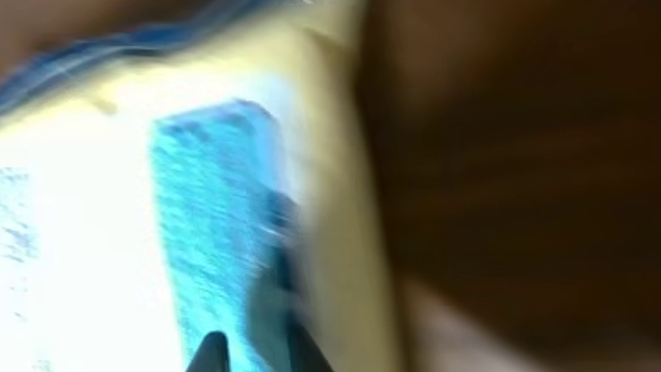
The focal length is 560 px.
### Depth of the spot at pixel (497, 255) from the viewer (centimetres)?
approx. 10.5 cm

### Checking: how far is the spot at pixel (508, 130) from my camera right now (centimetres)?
approx. 10.2 cm

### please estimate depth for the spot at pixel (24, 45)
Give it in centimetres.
approx. 17.4 cm

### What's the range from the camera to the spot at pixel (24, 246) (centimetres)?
approx. 12.8 cm

